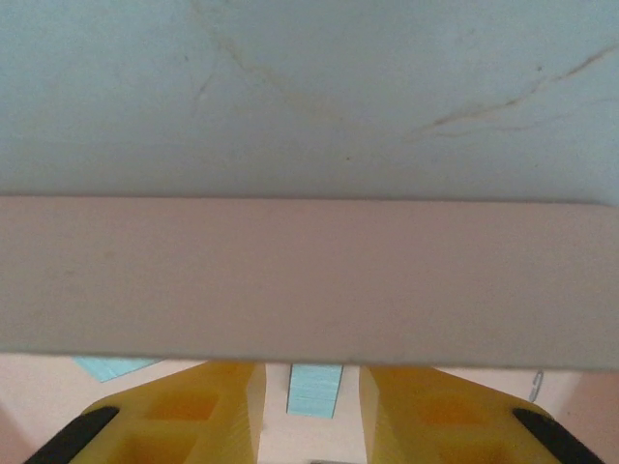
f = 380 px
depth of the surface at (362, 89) About 63mm.
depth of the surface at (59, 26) About 61mm.
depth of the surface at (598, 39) About 57mm.
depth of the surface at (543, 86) About 61mm.
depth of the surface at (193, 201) About 70mm.
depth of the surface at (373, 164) About 70mm.
